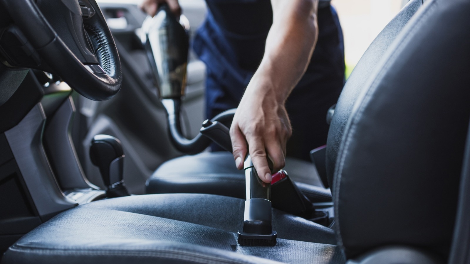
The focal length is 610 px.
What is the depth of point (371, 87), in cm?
80.0
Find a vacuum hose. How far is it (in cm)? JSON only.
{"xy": [177, 132], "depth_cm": 139.8}
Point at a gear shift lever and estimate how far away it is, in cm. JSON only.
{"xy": [109, 163], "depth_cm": 117.9}
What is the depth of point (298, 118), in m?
1.534
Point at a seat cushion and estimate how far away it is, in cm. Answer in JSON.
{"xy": [169, 233], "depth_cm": 91.5}
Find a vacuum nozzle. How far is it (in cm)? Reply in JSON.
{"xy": [256, 211], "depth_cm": 92.9}
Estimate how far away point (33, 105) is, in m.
1.065
